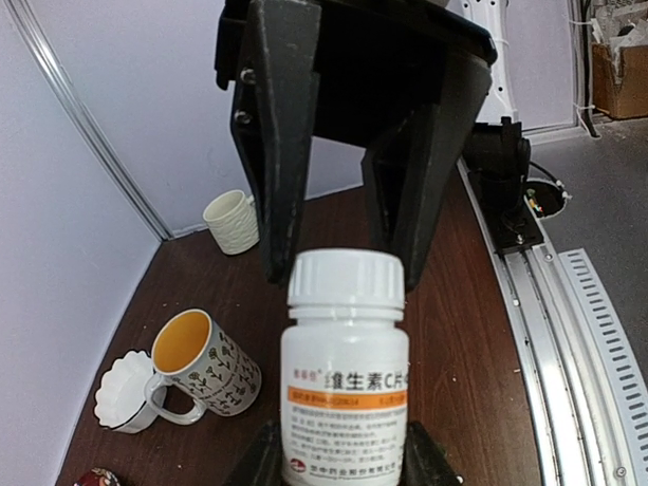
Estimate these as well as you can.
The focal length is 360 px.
how far is pixel (484, 224) from pixel (459, 212) in real life
In millimetres, please. Use a full sentence.
The distance from pixel (459, 212) to pixel (484, 224) is 49 mm.
With pixel (180, 379) as zero, what's the depth of pixel (520, 156) in millimetres? Use a full sentence.
The extra depth of pixel (520, 156) over pixel (180, 379) is 58 mm.
Estimate depth: pixel (56, 417). In millimetres, please. Use a full sentence.
The distance from the camera to pixel (56, 417) is 470 mm.
Looking at this photo, would you say pixel (68, 262) is nearer to the camera than pixel (459, 212)? True or false?
False.
What's the camera depth reading for pixel (382, 186) in millimetres? Use a full sentence.
The distance from the camera to pixel (382, 186) is 134 mm.
Report the depth value at pixel (484, 224). In millimetres, please. Use a full sentence.
In camera coordinates, pixel (484, 224) has a depth of 485 mm.
Using depth, how far is pixel (520, 156) from pixel (382, 186) in millimetres? Use a full sentence.
The estimated distance from pixel (382, 186) to pixel (520, 156) is 353 mm.
